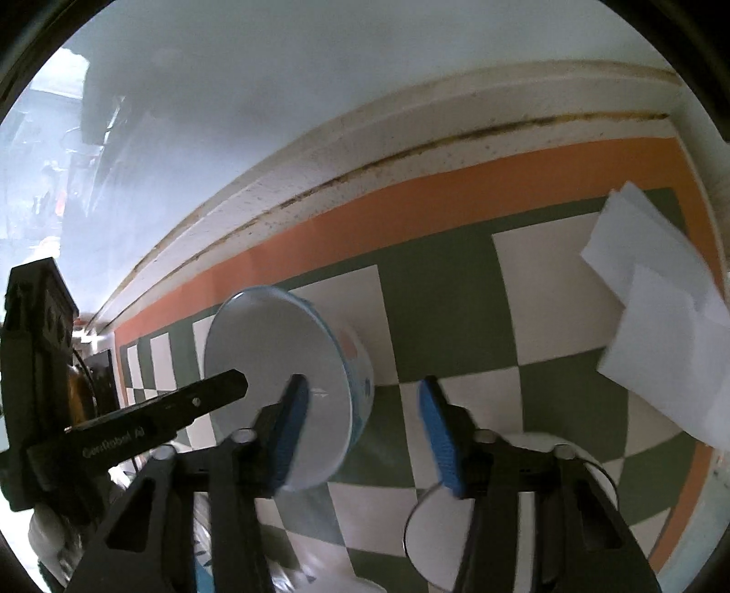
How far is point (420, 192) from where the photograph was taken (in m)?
0.164

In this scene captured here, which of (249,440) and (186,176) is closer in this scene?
(249,440)

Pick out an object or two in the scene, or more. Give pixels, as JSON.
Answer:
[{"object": "crumpled white paper napkin", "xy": [657, 314]}]

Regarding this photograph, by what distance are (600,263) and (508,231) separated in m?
0.058

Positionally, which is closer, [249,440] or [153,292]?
[249,440]

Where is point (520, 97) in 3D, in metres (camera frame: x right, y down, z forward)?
(0.092, -0.124, 0.111)

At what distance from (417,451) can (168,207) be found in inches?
10.28

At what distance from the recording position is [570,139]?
0.118m

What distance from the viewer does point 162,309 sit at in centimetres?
30.9

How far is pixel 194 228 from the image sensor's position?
0.216 m

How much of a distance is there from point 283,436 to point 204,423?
0.838 feet

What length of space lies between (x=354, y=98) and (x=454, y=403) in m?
0.182

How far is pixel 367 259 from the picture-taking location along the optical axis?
0.589 ft

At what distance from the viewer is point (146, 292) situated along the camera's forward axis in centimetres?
33.5

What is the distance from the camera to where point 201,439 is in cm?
27.3

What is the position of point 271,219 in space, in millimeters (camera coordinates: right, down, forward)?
(-75, -75, 217)

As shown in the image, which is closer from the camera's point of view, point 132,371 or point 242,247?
point 242,247

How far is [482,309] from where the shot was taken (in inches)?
5.88
